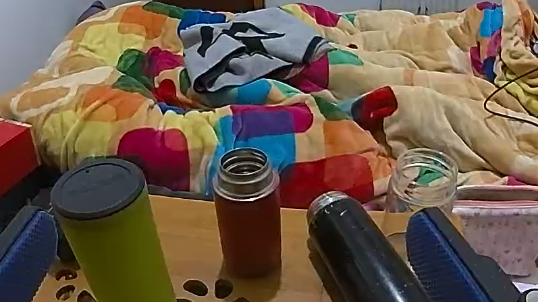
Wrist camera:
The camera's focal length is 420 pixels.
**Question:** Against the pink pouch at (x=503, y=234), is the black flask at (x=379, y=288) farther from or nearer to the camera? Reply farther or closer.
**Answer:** closer

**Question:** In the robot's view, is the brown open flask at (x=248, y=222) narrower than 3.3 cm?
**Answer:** no

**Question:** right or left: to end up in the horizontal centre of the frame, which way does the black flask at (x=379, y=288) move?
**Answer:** left

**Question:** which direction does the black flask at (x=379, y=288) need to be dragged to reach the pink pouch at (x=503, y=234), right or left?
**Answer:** right

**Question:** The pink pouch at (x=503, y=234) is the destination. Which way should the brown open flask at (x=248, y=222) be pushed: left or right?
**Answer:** right

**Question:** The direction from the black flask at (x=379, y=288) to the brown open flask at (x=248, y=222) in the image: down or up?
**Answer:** up

